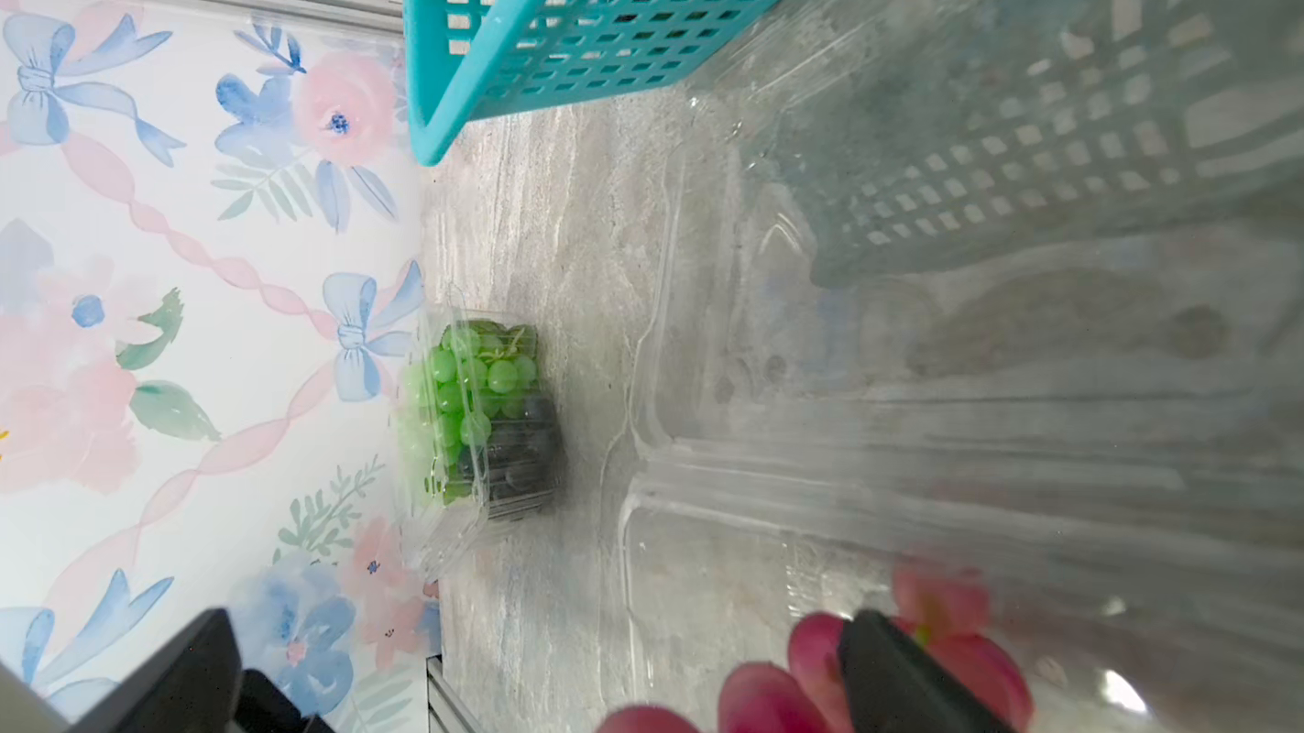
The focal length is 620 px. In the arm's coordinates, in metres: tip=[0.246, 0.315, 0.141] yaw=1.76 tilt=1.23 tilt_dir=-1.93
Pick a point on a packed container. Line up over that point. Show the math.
Packed container: pixel (476, 409)
Spot straight below the gripper: (1086, 538)
Offset right in the image ≈ -0.297 m
Offset up in the image ≈ -0.003 m
Image right, in the arm's axes = (cos(yaw), sin(yaw)) = (cos(1.76), sin(1.76)) = (-0.188, 0.982)
Image up, in the arm's axes = (-sin(yaw), cos(yaw)) = (-0.982, -0.188)
Move = offset right × image right + offset up × image up = -0.297 × (-0.188, 0.982) + (-0.003) × (-0.982, -0.188) = (0.059, -0.291) m
Target = tip + move = (0.246, 0.315) + (0.059, -0.291) = (0.305, 0.024) m
Length of the move = √(0.059² + (-0.291)²) = 0.297 m
Lined up to begin with (within 0.02 m)? 0.297 ≥ 0.02, so no
